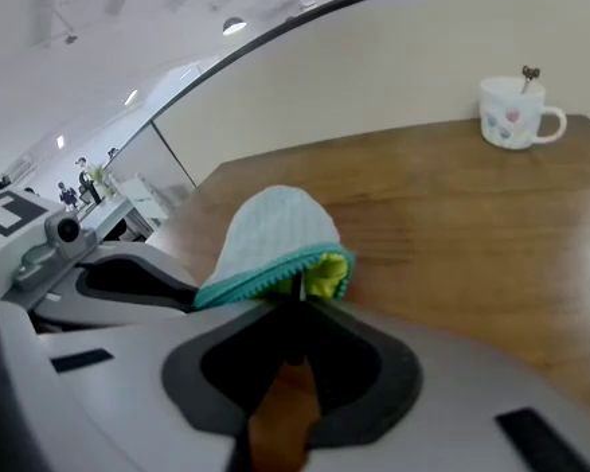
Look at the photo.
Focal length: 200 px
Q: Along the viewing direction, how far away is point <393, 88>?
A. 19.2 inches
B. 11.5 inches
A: B.
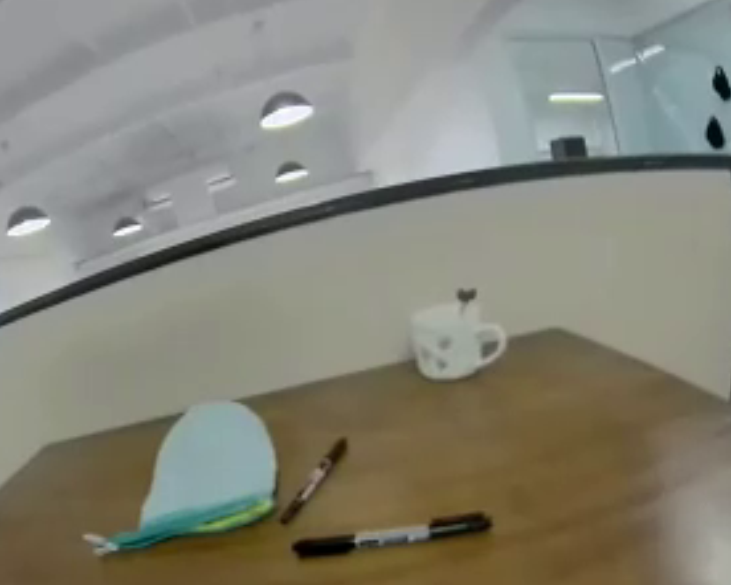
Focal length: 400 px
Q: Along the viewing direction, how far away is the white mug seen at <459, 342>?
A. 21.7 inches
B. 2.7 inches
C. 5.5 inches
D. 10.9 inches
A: A.
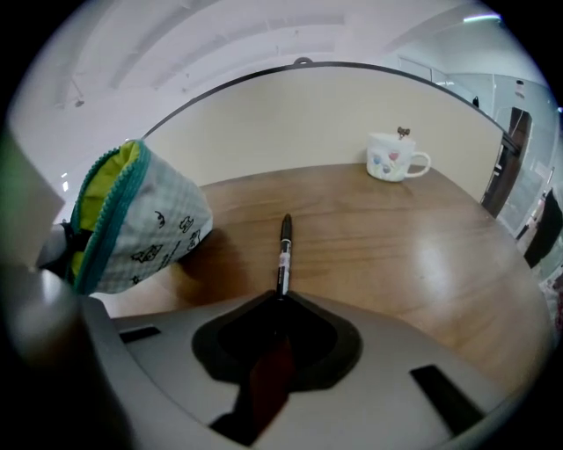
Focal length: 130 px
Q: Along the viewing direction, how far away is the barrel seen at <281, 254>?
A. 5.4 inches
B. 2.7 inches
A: A.
